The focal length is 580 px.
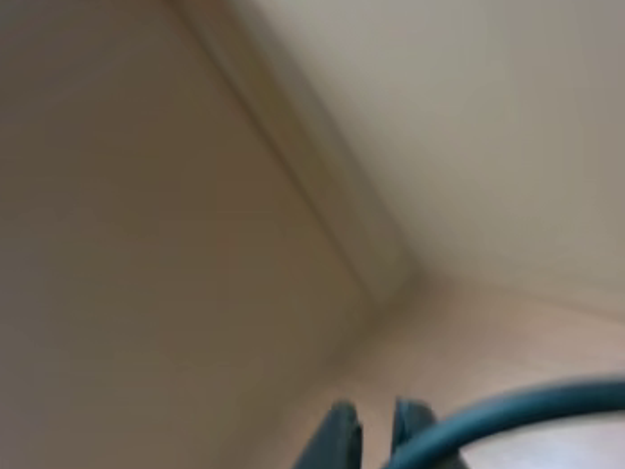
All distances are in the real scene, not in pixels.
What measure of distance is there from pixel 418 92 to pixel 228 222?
37.0 cm

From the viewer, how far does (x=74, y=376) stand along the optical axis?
0.85 metres

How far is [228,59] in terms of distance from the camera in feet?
2.97

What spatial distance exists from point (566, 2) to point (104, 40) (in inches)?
24.45

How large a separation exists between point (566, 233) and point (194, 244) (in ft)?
1.76

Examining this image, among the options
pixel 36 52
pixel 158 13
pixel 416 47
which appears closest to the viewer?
pixel 416 47

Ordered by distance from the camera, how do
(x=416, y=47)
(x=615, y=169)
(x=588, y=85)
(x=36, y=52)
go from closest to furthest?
1. (x=588, y=85)
2. (x=615, y=169)
3. (x=416, y=47)
4. (x=36, y=52)

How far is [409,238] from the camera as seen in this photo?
104.8 cm

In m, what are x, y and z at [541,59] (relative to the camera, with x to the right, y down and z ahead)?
(0.223, -0.170, 0.537)

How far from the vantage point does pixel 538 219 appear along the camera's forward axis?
71.9 cm

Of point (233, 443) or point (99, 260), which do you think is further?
point (233, 443)

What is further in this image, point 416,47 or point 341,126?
point 341,126

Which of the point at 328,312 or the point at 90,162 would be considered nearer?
the point at 90,162

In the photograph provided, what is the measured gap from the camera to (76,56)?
2.681 ft

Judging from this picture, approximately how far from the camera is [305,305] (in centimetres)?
99.4

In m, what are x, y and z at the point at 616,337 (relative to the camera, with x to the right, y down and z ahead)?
(0.399, 0.136, 0.721)

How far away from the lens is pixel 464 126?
0.70 meters

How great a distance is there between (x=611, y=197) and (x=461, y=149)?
20.8 cm

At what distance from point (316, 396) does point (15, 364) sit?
0.44 m

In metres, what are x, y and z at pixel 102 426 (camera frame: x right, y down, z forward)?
(-0.293, 0.273, 0.871)

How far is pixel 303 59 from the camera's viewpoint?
87.5cm

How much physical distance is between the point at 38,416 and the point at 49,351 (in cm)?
8.7

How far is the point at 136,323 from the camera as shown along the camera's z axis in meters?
0.88
